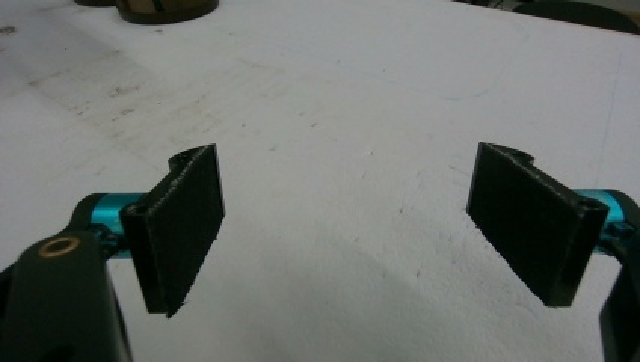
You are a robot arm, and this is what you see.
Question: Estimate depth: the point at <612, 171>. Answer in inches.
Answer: Roughly 7 in.

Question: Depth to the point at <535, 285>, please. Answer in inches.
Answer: Roughly 3 in.

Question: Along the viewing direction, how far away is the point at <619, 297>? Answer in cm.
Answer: Roughly 6 cm.

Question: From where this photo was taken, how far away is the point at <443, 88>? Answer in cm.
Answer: Roughly 23 cm.

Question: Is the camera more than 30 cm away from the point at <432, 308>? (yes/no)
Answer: No.

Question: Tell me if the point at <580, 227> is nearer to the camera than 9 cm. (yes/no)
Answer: Yes.

